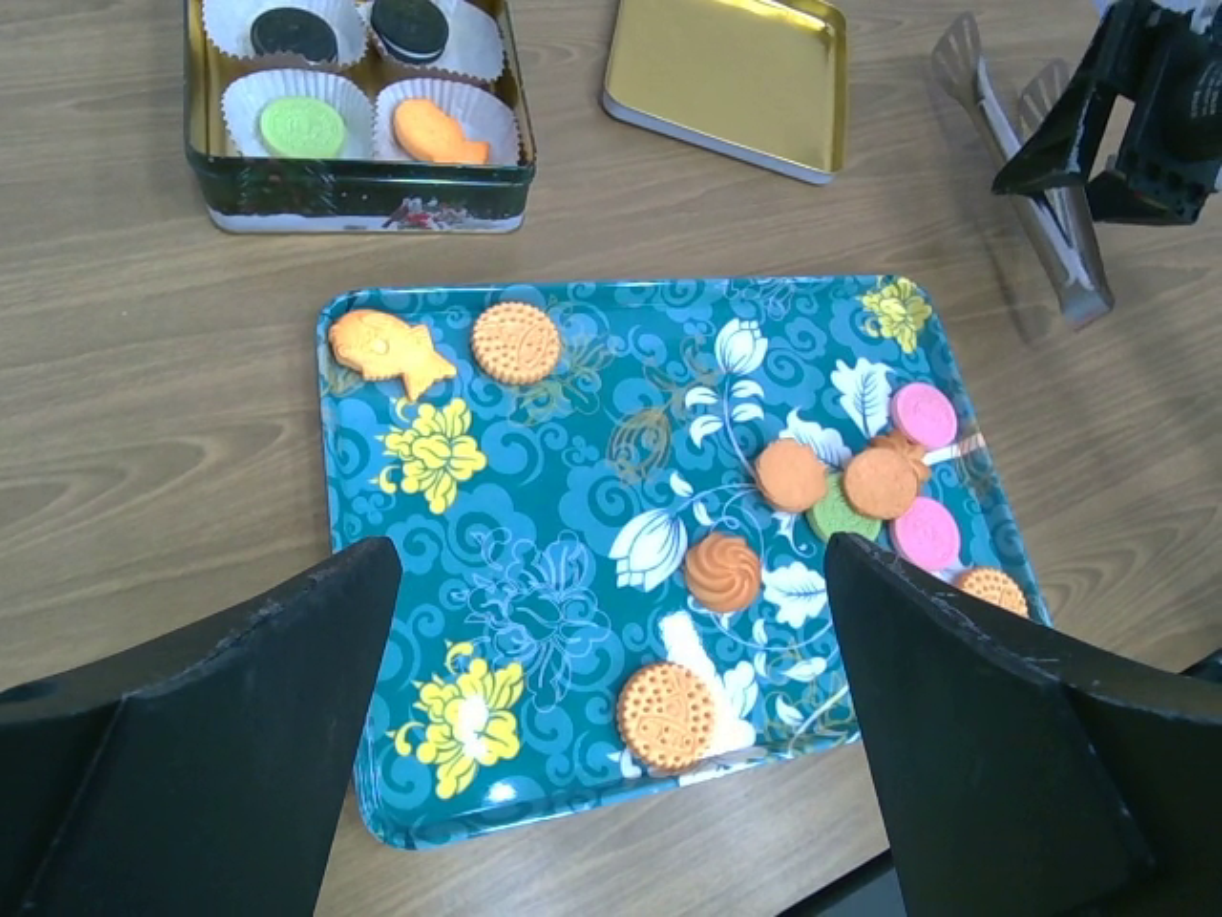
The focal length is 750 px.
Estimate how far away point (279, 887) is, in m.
0.10
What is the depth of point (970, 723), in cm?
8.9
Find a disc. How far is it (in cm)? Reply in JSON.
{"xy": [518, 342], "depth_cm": 40.2}
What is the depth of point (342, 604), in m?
0.12
